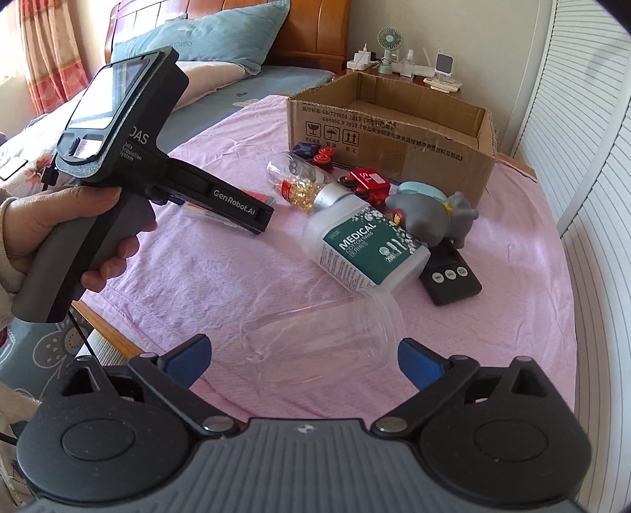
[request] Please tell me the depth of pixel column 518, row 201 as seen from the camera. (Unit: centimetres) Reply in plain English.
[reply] Estimated at 32.6 cm.
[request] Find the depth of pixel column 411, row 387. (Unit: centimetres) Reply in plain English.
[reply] Roughly 18.0 cm.
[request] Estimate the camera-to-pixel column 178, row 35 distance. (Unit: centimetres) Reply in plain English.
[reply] Around 89.5 cm.
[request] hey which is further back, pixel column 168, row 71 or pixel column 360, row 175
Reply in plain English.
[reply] I think pixel column 360, row 175.
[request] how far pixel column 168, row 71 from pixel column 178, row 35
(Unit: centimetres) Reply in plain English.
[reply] They're about 131.0 cm apart.
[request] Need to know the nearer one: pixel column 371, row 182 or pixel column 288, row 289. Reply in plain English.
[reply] It's pixel column 288, row 289.
